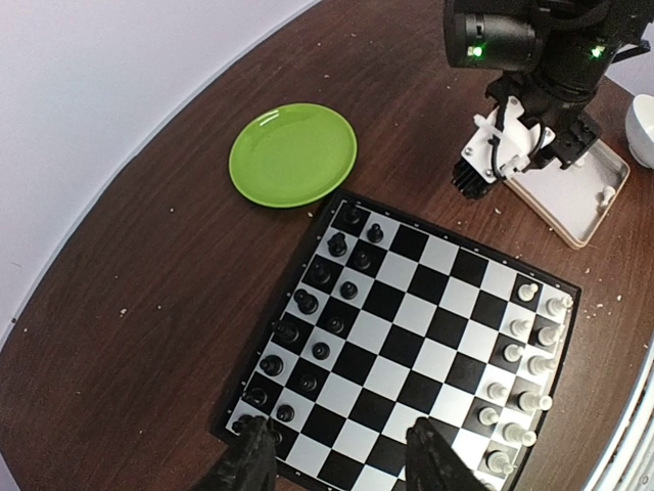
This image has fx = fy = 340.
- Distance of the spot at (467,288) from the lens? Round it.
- Approx. 12 inches
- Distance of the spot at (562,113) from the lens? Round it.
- Approx. 8 inches
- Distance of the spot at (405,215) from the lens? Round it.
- Approx. 13 inches
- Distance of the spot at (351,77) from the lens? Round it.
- Approx. 17 inches
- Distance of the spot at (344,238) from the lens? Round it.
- Approx. 12 inches
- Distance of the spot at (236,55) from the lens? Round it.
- Approx. 19 inches
